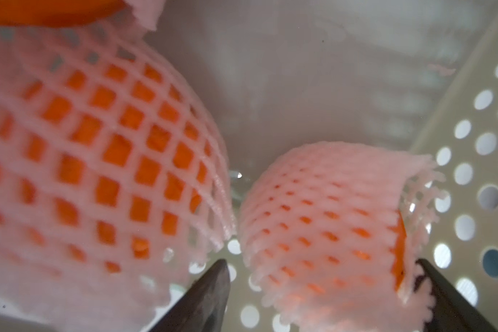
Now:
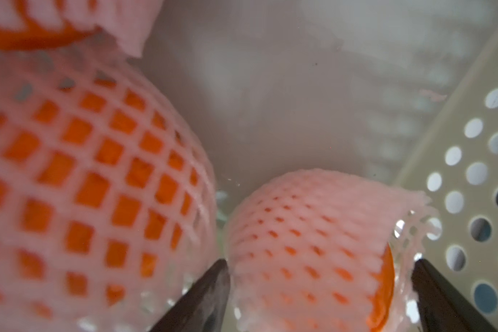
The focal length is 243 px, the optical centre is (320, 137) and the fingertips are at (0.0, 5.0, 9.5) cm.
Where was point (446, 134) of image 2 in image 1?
[455, 109]
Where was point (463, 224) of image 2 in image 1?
[473, 194]
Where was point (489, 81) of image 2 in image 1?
out of view
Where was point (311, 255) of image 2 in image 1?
[326, 219]
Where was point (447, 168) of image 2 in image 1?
[457, 142]
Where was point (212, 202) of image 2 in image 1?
[225, 176]
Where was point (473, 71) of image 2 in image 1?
[483, 44]
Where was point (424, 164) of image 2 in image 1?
[434, 140]
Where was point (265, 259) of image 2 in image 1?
[279, 227]
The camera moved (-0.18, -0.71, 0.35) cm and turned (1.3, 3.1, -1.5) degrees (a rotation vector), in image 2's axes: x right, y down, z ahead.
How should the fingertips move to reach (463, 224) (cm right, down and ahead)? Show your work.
In image 1: (473, 194)
Lens distortion: small
Without the rotation = (473, 194) rotated by (-1.3, -3.1, 1.5) degrees = (454, 202)
Disparity in y = 202 - 224 = -22 px
Pixels from centre = 202 - 137 = 65 px
Depth = (focal length * move down - pixels from centre * move ahead) / disparity = (243 * (-0.71) - 65 * 0.35) / (-22) = (-172.53 - 22.75) / (-22) = -195.28 / (-22) = 8.9 cm
Right of the camera ~ 5.3 cm
Down from the camera ~ 3.0 cm
Offset = (right, down, depth) - fingertips = (5.3, 3.0, 8.9) - (0.0, 5.0, 9.5) = (5.3, -2.0, -0.6) cm
Would closing now pinch that exact spot? no
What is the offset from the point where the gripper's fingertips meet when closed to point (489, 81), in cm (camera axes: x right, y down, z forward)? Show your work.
In image 1: out of view, so can't triangulate
Estimated depth ~ 11.1 cm
Right of the camera ~ 7.8 cm
Down from the camera ~ -2.4 cm
Offset = (right, down, depth) - fingertips = (7.8, -2.4, 11.1) - (0.0, 5.0, 9.5) = (7.8, -7.4, 1.6) cm
Would closing now pinch that exact spot? no
